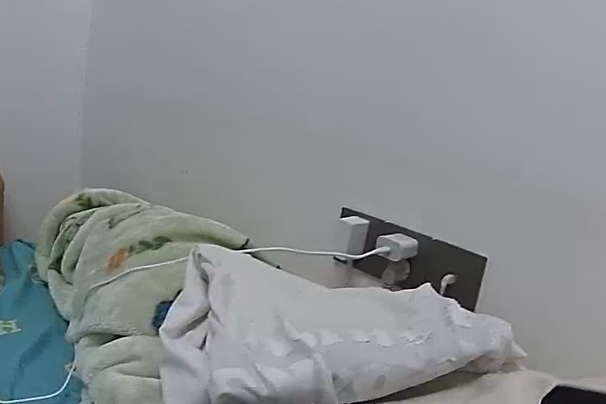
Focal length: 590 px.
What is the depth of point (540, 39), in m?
0.610
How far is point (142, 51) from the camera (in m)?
1.293
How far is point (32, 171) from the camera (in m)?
1.527
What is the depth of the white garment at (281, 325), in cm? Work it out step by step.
Physical size ≈ 27.3 cm
Opposite edges: (160, 338), (463, 308)
Size in the image = √((463 − 160)² + (338 − 308)²) = 304 px
Distance from the camera = focal length × physical size / size in the image = 590 × 27.3 / 304 = 53.0 cm
